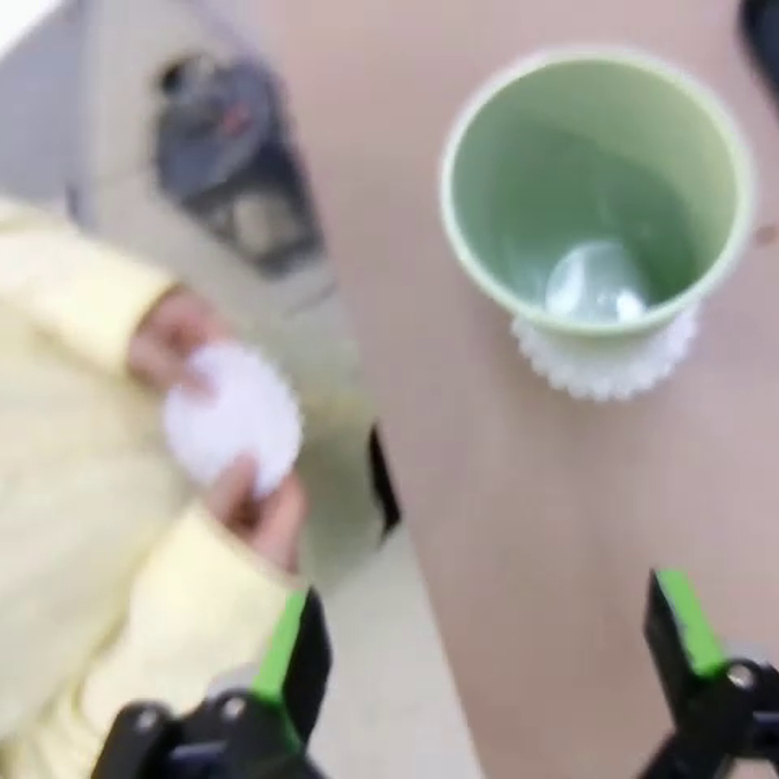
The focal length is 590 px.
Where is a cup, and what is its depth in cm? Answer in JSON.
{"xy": [598, 177], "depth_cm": 22.4}
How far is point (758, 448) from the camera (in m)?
0.28
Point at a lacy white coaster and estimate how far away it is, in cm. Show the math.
Pixel: (598, 369)
Edge pixels: (529, 360), (685, 353)
Apparent span = sqrt((685 - 529)^2 + (360 - 353)^2) = 156 px
Actual span: about 8.2 cm
Depth = focal length * actual span / apparent span = 590 * 8.2 / 156 = 31.0 cm
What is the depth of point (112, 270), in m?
0.32
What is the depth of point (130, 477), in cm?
31.2
